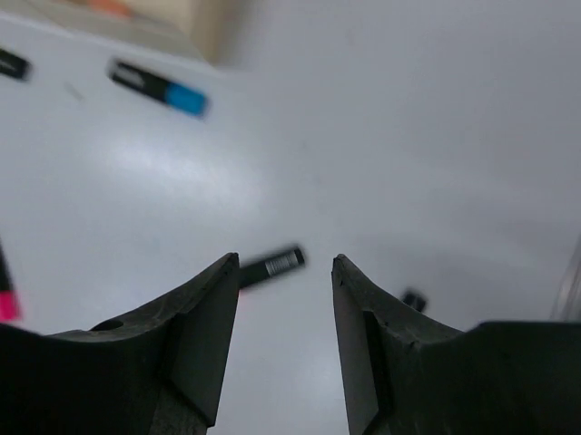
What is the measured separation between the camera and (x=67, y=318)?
392 mm

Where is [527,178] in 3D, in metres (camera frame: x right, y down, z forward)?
(0.221, -0.035, 0.341)

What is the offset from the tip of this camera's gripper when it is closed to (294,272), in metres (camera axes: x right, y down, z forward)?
(0.002, 0.040, 0.217)

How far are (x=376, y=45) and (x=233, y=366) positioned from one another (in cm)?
36.0

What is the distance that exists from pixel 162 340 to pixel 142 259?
13.50 inches

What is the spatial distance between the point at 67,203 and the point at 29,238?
61mm

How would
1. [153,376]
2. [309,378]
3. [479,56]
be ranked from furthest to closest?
[309,378], [479,56], [153,376]

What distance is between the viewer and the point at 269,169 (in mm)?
362

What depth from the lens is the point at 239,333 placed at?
1.233 ft

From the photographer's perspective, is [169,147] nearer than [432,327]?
No

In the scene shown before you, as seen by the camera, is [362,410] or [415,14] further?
[415,14]

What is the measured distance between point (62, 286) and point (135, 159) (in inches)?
6.50

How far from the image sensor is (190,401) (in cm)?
8.4

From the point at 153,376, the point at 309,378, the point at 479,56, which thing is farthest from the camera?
the point at 309,378

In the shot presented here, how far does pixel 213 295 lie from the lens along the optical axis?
10.6 cm

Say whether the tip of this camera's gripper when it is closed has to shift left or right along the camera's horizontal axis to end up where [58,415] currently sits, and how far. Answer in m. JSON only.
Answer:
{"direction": "left", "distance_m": 0.024}

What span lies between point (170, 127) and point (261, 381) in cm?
28.4

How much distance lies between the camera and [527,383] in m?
0.030

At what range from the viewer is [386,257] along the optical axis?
35.7 centimetres

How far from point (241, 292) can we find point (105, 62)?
0.279 meters

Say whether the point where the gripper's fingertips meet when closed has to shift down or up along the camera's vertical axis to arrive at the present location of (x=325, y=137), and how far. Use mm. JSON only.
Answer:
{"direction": "up", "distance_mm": 96}

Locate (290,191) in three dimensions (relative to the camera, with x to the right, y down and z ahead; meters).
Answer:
(-0.009, -0.023, 0.362)

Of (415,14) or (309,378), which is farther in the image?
(309,378)

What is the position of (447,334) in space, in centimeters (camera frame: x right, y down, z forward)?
(2.8, 2.3, 6.7)

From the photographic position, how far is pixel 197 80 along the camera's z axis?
0.362 m

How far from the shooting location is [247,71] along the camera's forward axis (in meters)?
0.357

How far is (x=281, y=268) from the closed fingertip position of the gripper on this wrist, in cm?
21.4
